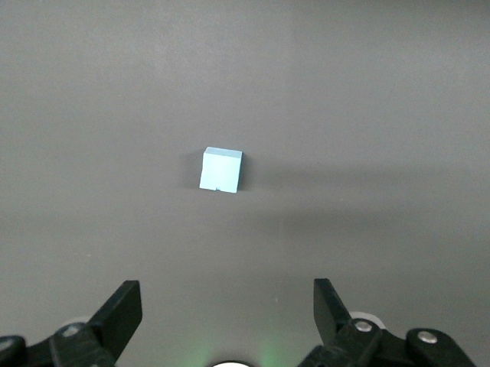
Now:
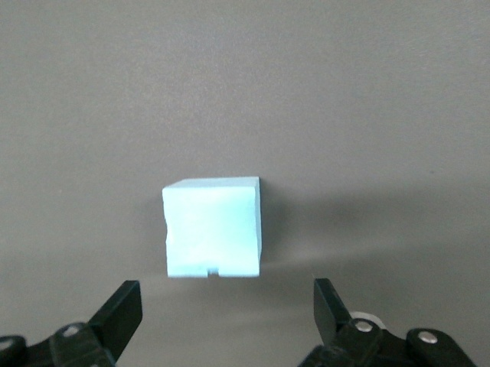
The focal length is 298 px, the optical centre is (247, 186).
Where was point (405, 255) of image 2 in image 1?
[300, 196]
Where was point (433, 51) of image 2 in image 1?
[327, 110]
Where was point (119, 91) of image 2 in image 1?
[183, 100]
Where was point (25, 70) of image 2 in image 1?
[138, 80]
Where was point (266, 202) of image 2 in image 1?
[243, 163]
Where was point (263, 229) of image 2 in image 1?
[240, 175]
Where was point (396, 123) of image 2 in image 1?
[306, 138]
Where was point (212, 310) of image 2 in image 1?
[210, 208]
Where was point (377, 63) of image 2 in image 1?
[303, 110]
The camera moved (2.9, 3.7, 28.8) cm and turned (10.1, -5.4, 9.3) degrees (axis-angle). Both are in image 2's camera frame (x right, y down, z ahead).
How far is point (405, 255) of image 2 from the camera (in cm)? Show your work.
Match in image 1: (300, 196)
Lens distortion: small
Corrected for the turn = (300, 196) rotated by (-10.1, 5.4, -9.3) degrees = (336, 239)
Parallax in x = 336 - 405 = -69 px
Pixels from centre = 336 - 247 = 89 px
Depth = (focal length · move right - pixels from centre · move ahead) / parallax = (298 · 2.9 - 89 · 28.8) / (-69) = (864.2 - 2563.2) / (-69) = -1699 / (-69) = 24.6 cm
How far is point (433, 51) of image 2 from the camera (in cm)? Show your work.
Match in image 1: (327, 110)
Lens distortion: small
Corrected for the turn = (327, 110) rotated by (-10.1, 5.4, -9.3) degrees = (346, 149)
Parallax in y = 149 - 51 = 98 px
Pixels from centre = 149 - 186 = -37 px
Depth = (focal length · move down - pixels from centre · move ahead) / parallax = (298 · 3.7 - (-37) · 28.8) / 98 = (1102.6 - (-1065.6)) / 98 = 2168.2 / 98 = 22.1 cm
